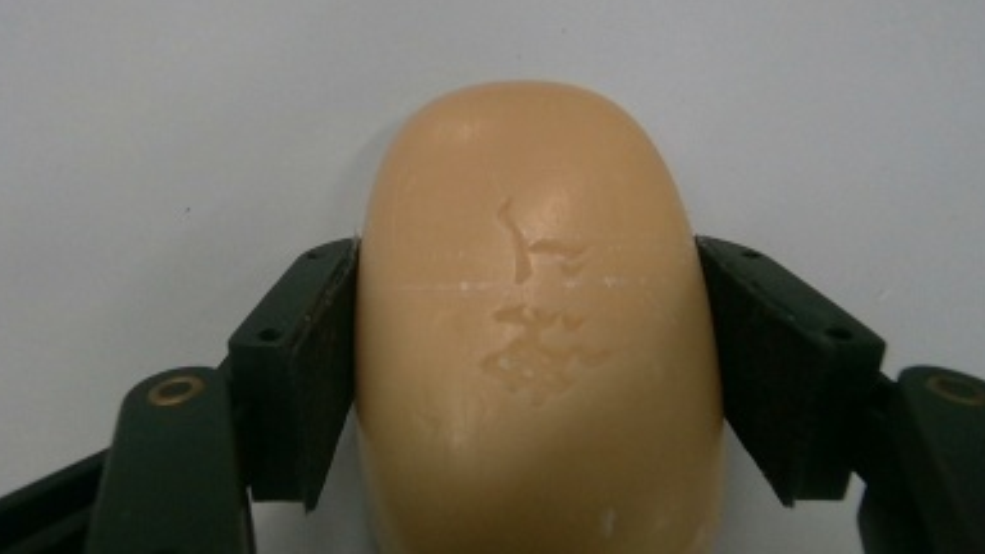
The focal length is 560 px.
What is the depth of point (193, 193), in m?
0.118
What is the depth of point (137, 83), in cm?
12.8
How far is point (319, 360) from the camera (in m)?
0.072
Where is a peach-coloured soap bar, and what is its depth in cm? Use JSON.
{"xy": [539, 406], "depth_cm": 7.0}
